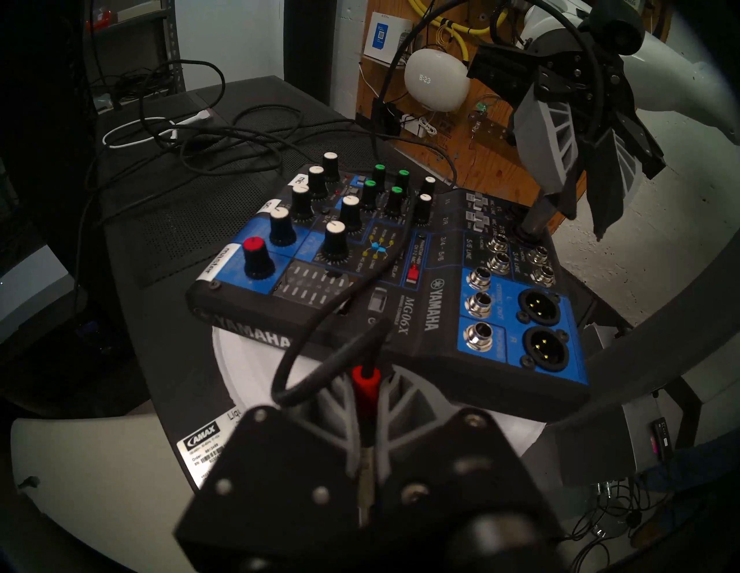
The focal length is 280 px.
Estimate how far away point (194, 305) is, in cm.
13.2
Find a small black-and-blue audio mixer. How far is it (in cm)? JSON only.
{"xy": [474, 297], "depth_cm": 13.3}
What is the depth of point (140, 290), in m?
0.181
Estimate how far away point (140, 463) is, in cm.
26.2
